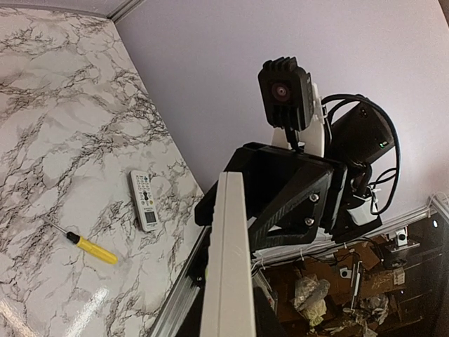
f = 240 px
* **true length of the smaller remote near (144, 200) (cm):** 12.8
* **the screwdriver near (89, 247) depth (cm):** 32.0
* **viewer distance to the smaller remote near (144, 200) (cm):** 46.8
